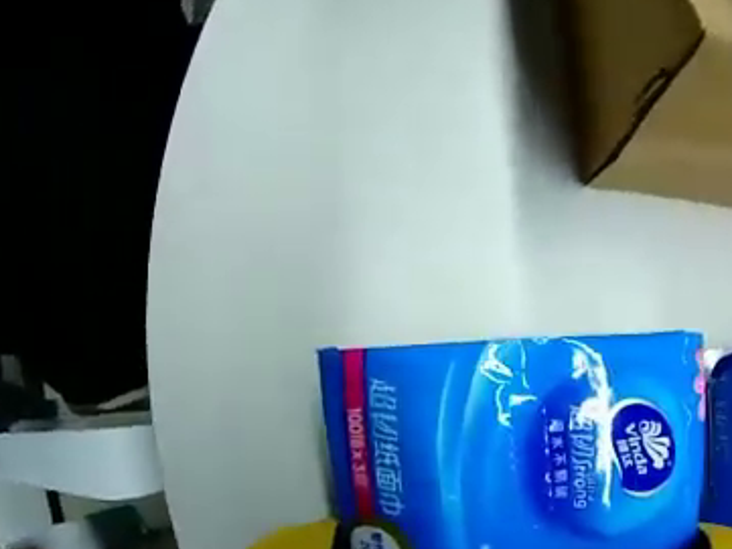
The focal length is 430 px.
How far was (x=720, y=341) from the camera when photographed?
4.90 inches

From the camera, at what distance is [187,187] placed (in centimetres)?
18.2

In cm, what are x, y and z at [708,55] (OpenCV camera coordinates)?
(7.3, -5.7, 6.7)

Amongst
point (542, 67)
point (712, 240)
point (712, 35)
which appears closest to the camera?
point (712, 35)

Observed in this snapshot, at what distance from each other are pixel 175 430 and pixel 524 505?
0.144 meters

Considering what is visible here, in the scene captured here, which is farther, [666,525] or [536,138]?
[536,138]

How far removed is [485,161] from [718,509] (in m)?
0.163

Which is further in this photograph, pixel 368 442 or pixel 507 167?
pixel 507 167

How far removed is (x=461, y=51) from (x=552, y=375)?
15.9 centimetres

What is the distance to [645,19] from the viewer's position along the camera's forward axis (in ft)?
0.297

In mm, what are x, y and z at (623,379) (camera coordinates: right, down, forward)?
(51, 21, 72)

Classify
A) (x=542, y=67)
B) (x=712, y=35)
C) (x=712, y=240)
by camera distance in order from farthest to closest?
(x=542, y=67), (x=712, y=240), (x=712, y=35)

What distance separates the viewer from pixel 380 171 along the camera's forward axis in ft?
0.543

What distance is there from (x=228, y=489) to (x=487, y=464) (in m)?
0.120

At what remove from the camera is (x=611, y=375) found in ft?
0.238

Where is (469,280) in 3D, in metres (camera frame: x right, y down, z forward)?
(0.037, 0.002, 0.149)

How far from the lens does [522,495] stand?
68 millimetres

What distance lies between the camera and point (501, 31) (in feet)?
0.576

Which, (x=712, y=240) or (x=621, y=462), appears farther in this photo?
(x=712, y=240)

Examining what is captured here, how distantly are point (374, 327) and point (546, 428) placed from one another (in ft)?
0.282

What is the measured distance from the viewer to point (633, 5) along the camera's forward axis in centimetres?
9.7

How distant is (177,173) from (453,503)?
182 millimetres

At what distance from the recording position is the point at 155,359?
0.166 metres
